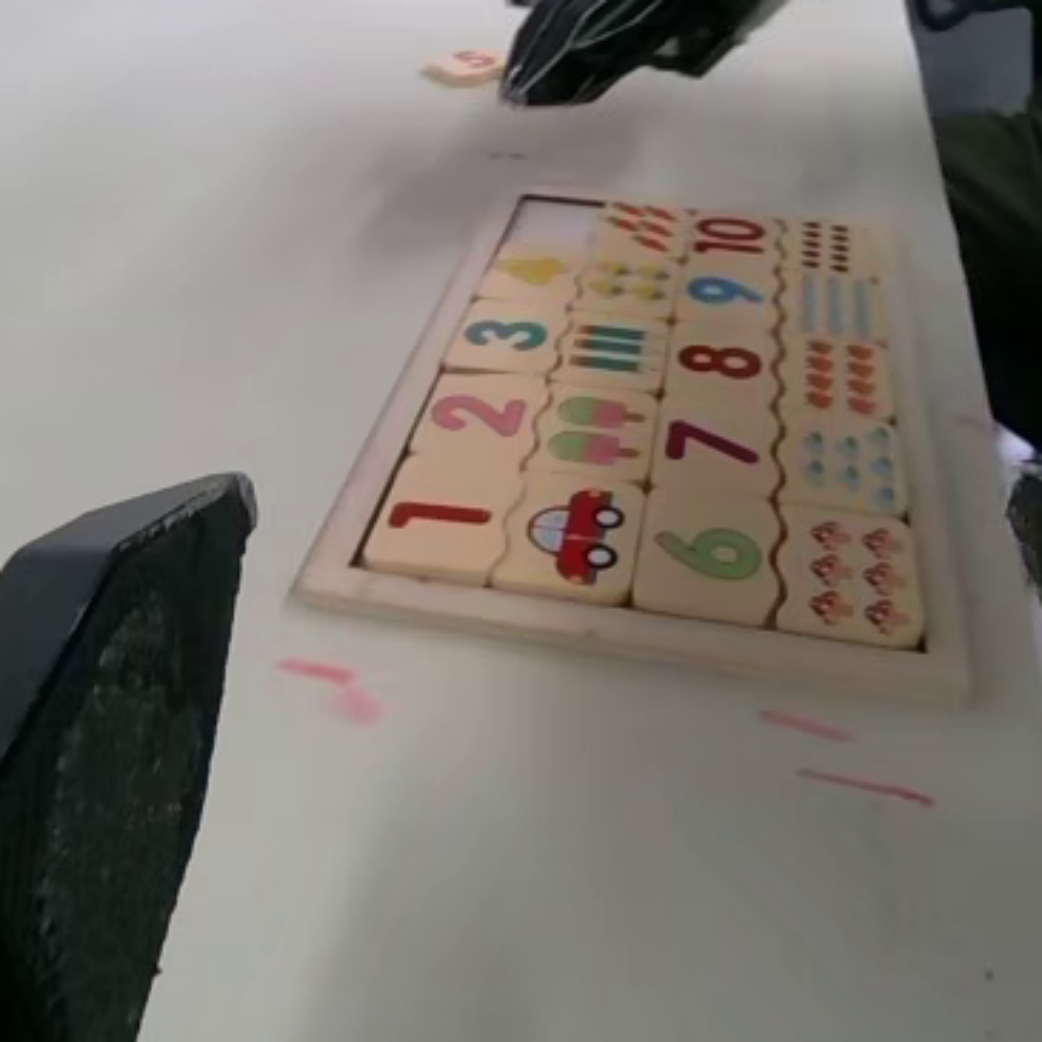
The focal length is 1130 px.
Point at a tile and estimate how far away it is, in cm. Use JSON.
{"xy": [709, 546], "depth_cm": 23.3}
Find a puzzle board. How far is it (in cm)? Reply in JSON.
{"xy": [652, 446], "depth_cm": 26.1}
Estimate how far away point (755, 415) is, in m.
0.272
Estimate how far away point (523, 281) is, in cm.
32.5
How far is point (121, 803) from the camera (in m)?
0.071
